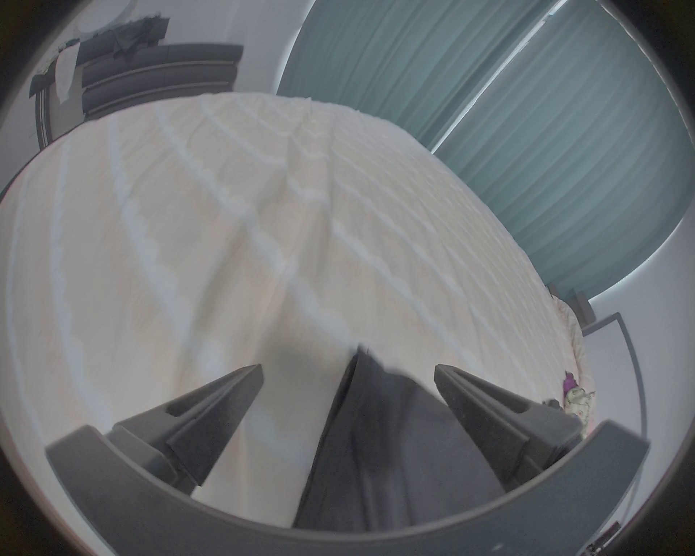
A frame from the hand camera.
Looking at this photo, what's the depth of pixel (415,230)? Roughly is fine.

0.26 m

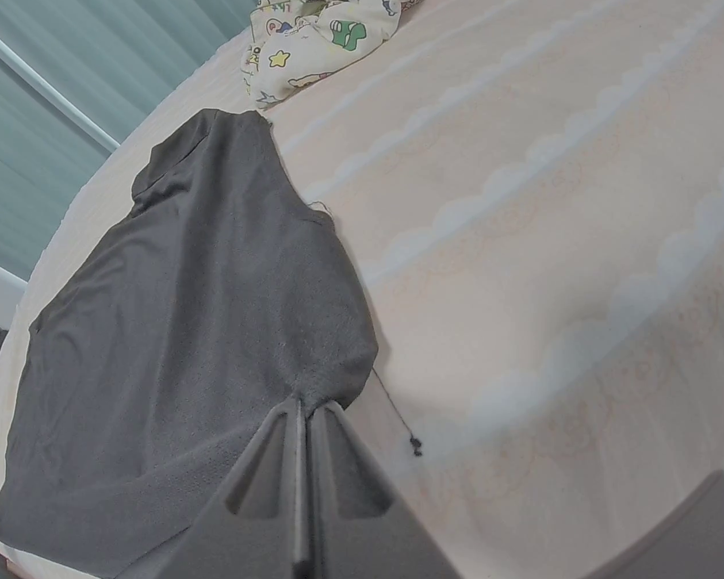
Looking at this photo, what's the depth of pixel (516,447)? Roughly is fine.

0.09 m

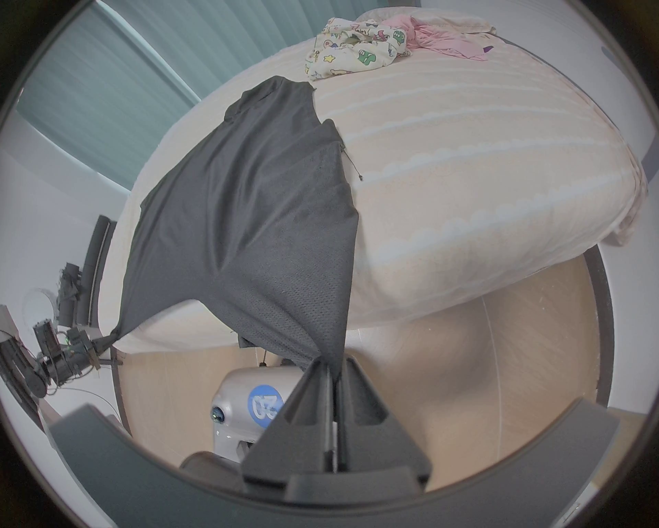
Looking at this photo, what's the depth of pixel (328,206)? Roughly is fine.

0.15 m

